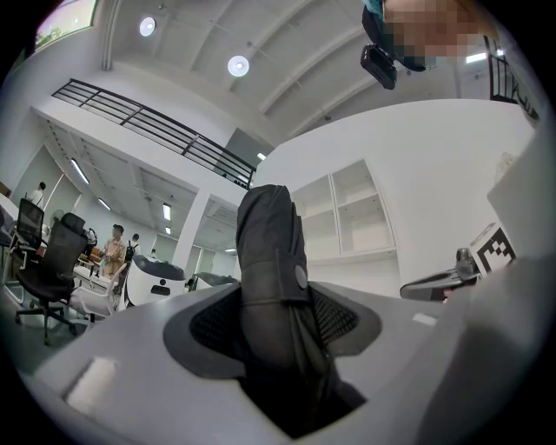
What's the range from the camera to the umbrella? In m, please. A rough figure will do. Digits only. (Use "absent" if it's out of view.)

0.1

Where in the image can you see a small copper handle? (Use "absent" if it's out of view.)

absent

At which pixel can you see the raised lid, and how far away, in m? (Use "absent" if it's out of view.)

absent

